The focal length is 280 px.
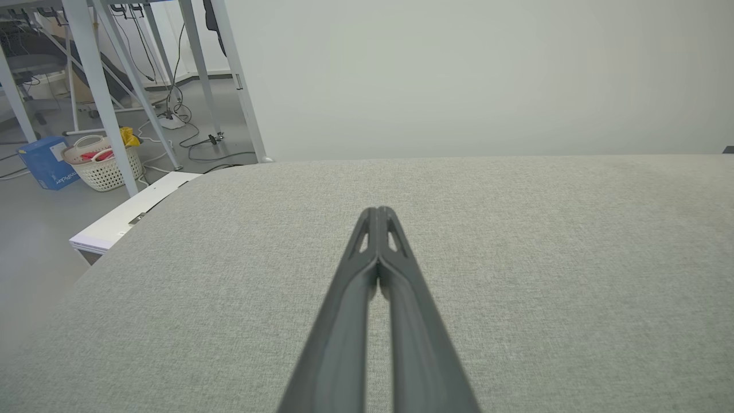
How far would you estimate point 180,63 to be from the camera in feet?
8.138

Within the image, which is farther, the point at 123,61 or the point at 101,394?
the point at 123,61

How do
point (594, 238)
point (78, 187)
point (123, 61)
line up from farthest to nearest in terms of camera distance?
point (78, 187)
point (123, 61)
point (594, 238)

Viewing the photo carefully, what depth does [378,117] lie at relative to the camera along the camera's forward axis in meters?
0.656

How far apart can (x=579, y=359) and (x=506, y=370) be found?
0.176 feet

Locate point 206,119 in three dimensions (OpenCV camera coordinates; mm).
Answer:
(-1068, -510, 1837)

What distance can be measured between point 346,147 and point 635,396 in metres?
0.643

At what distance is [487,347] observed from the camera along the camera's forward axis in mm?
202

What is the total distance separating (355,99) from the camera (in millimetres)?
638

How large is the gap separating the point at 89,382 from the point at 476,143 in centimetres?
71.6

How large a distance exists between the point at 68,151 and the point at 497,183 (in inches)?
67.70

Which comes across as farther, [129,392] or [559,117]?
[559,117]

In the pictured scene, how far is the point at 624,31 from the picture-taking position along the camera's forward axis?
0.500 meters

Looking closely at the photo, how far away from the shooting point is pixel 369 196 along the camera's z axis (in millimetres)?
362

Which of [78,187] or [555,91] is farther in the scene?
[78,187]

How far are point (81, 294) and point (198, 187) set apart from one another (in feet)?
0.665

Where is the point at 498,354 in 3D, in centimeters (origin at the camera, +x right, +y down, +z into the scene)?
(9.5, 11.5, 19.8)

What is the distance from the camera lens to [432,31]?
0.543m

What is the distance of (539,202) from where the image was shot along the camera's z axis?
331 mm

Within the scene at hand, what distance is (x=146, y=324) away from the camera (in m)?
0.235

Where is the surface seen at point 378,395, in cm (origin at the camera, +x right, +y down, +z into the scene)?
(0.8, 13.4, 18.3)

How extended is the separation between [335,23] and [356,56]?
0.074 m

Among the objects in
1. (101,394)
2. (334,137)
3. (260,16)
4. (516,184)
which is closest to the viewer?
(101,394)
